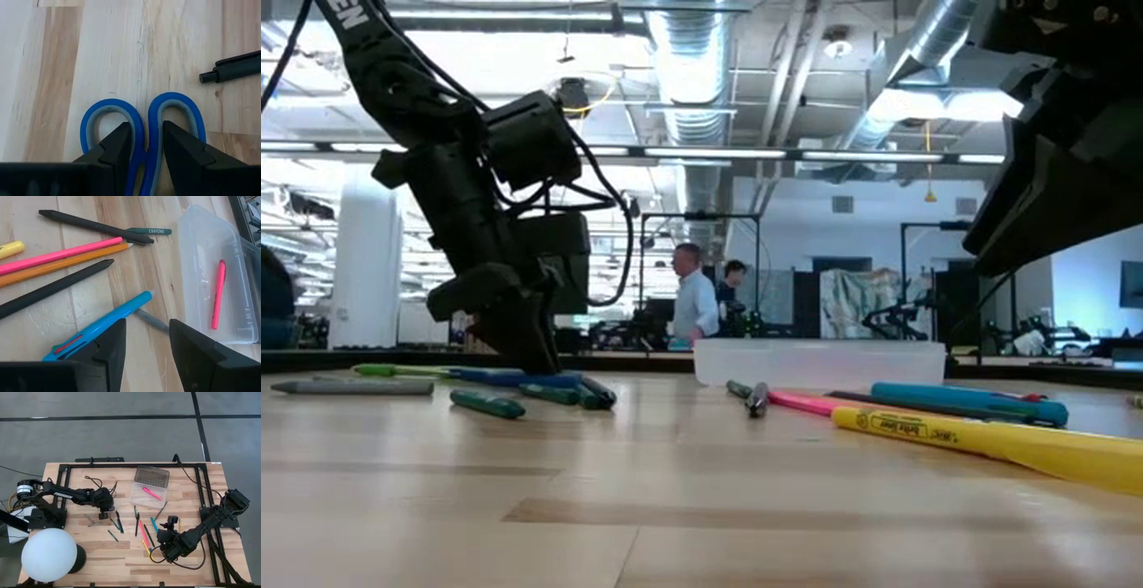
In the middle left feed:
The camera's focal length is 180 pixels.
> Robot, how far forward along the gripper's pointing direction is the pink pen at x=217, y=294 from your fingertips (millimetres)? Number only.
184
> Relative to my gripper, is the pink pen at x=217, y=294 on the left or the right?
right
